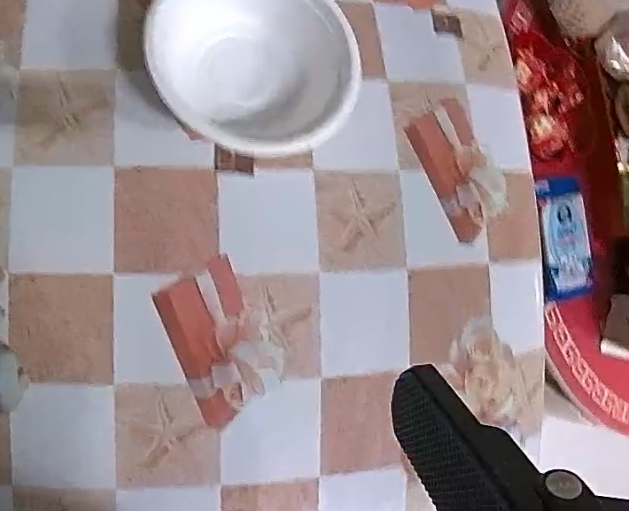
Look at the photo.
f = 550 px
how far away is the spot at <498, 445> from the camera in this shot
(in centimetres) 8.9 centimetres
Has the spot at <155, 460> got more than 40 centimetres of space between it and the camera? no
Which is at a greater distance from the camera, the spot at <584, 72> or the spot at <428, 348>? the spot at <584, 72>
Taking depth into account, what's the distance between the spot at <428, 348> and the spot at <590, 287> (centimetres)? 41.3 centimetres
